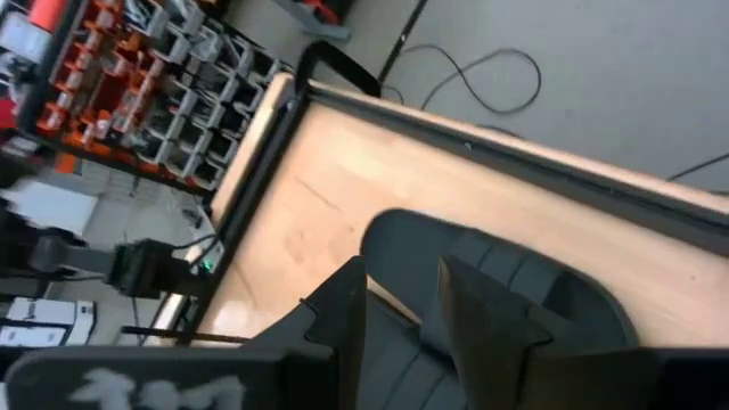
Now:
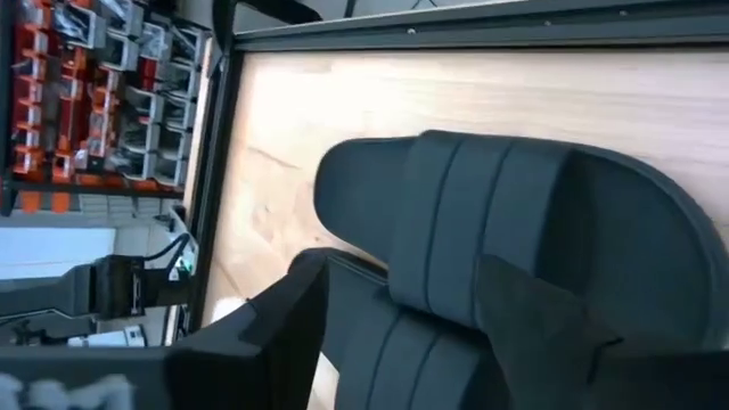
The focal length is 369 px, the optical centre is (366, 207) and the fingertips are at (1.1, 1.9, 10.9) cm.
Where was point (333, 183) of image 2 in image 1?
[380, 238]
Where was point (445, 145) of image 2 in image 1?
[483, 242]
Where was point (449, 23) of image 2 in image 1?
[498, 152]
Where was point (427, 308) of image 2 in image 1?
[446, 351]
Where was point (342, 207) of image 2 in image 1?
[384, 258]
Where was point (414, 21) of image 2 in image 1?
[472, 140]
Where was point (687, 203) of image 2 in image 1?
[626, 322]
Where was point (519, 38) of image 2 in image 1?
[547, 182]
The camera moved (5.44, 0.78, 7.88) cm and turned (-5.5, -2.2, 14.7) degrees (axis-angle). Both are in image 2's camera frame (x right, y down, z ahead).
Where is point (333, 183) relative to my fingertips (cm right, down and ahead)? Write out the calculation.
Same point in image 1: (380, 238)
Lens distortion: small
Corrected for the turn = (380, 238) rotated by (5.5, 2.2, -14.7) degrees = (397, 197)
Disparity in x = 397 − 333 = 64 px
Pixels from centre = 397 − 366 = 31 px
Depth = (focal length × move right − pixels from centre × move ahead) / disparity = (369 × 5.44 − 31 × 7.88) / 64 = (2007.36 − 244.28) / 64 = 1763.08 / 64 = 27.5 cm
Right of the camera = (x − centre x) × depth / focal length = (333 − 366) × 27.5 / 369 = -2.5 cm
Down from the camera = (y − centre y) × depth / focal length = (183 − 207) × 27.5 / 369 = -1.8 cm
From the fingertips = (right, down, depth) − fingertips = (-2.5, -1.8, 27.5) − (1.1, 1.9, 10.9) = (-3.6, -3.7, 16.6) cm
Would closing now pinch that exact spot? no
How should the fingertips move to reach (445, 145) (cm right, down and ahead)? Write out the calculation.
Same point in image 1: (483, 242)
Lens distortion: small
Corrected for the turn = (483, 242) rotated by (5.5, 2.2, -14.7) degrees = (499, 174)
Disparity in x = 499 − 445 = 54 px
Pixels from centre = 499 − 366 = 133 px
Depth = (focal length × move right − pixels from centre × move ahead) / disparity = (369 × 5.44 − 133 × 7.88) / 54 = (2007.36 − 1048.04) / 54 = 959.32 / 54 = 17.8 cm
Right of the camera = (x − centre x) × depth / focal length = (445 − 366) × 17.8 / 369 = 3.8 cm
Down from the camera = (y − centre y) × depth / focal length = (145 − 207) × 17.8 / 369 = -3.0 cm
From the fingertips = (right, down, depth) − fingertips = (3.8, -3.0, 17.8) − (1.1, 1.9, 10.9) = (2.7, -4.9, 6.9) cm
Would closing now pinch that exact spot? no
